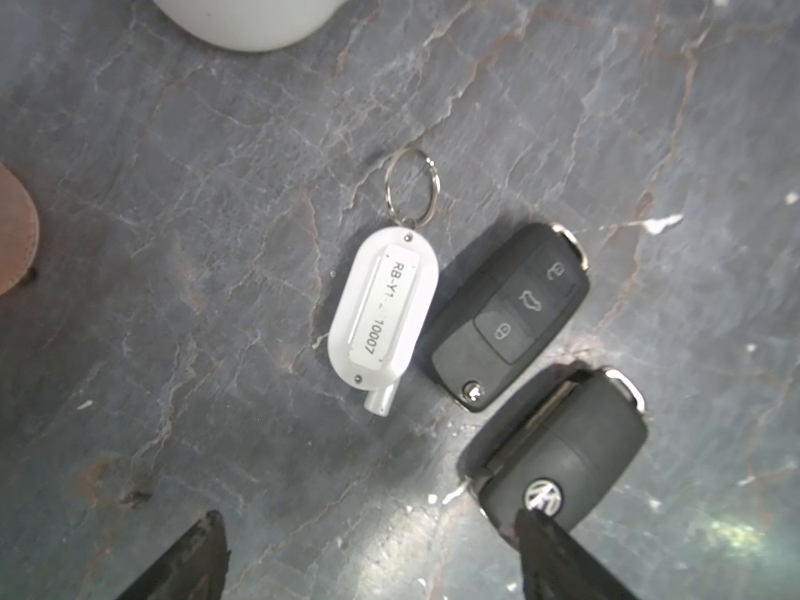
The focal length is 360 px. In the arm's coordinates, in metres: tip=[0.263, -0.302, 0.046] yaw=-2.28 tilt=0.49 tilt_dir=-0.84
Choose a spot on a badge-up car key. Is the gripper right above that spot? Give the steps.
Badge-up car key: at (568, 454)
Going straight down, the gripper lands at: (364, 468)
Error right in the image ≈ 0.069 m
Error up in the image ≈ 0.009 m
Image right, in the arm's axes = (cos(yaw), sin(yaw)) = (cos(-2.28), sin(-2.28)) = (-0.651, -0.759)
Image up, in the arm's axes = (-sin(yaw), cos(yaw)) = (0.759, -0.651)
Move = error right × image right + error up × image up = 0.069 × (-0.651, -0.759) + 0.009 × (0.759, -0.651) = (-0.038, -0.058) m
New position = tip + move = (0.263, -0.302) + (-0.038, -0.058) = (0.225, -0.360) m
Distance to move = √((-0.038)² + (-0.058)²) = 0.069 m
Lined up (within 0.02 m)? 0.069 ≥ 0.02, so no
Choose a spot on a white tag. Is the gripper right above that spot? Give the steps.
White tag: at (381, 310)
Going straight down, the gripper lands at: (364, 468)
Error right in the image ≈ 0.006 m
Error up in the image ≈ 0.055 m
Image right, in the arm's axes = (cos(yaw), sin(yaw)) = (cos(-2.28), sin(-2.28)) = (-0.651, -0.759)
Image up, in the arm's axes = (-sin(yaw), cos(yaw)) = (0.759, -0.651)
Move = error right × image right + error up × image up = 0.006 × (-0.651, -0.759) + 0.055 × (0.759, -0.651) = (0.038, -0.040) m
New position = tip + move = (0.263, -0.302) + (0.038, -0.040) = (0.301, -0.342) m
Distance to move = √(0.038² + (-0.040)²) = 0.055 m
Lined up (within 0.02 m)? 0.055 ≥ 0.02, so no
